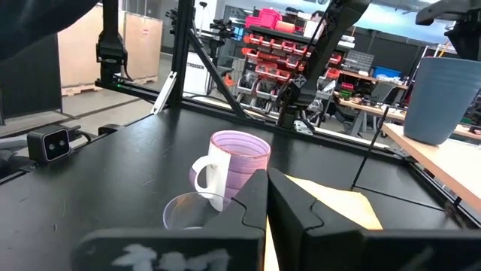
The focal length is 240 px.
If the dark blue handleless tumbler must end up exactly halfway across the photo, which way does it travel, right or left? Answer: left
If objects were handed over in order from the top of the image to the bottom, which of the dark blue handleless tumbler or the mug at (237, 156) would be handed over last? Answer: the mug
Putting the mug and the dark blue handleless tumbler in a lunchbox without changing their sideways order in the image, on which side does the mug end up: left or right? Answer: left
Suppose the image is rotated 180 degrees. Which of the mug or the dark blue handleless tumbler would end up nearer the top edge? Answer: the mug
